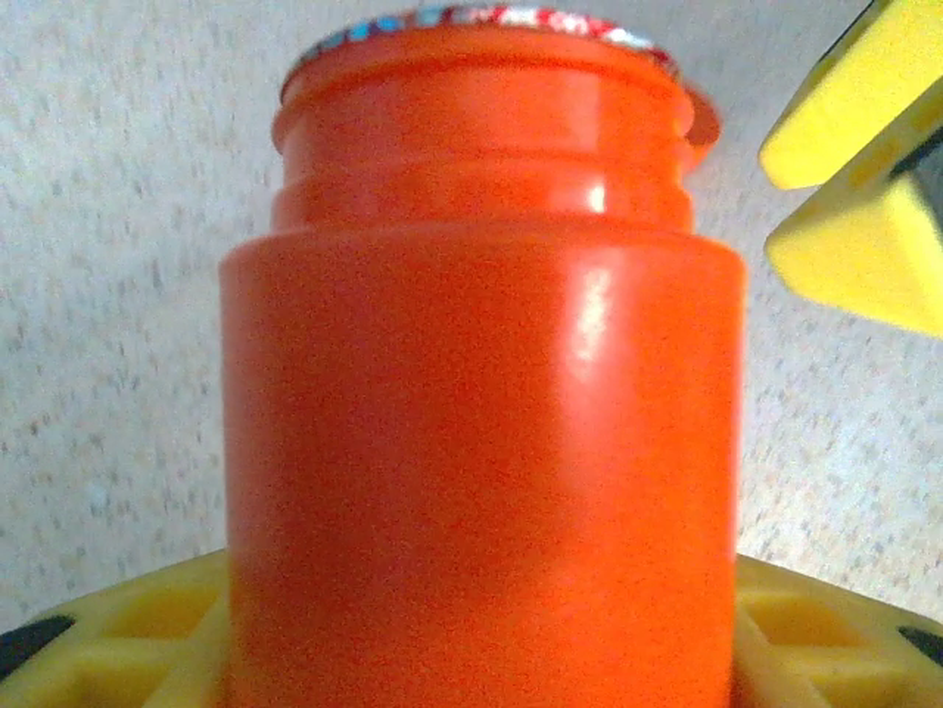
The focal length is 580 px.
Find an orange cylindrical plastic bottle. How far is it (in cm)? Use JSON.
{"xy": [479, 415], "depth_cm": 4.8}
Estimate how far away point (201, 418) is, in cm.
19.7
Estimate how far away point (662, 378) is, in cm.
5.1
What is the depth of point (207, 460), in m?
0.191
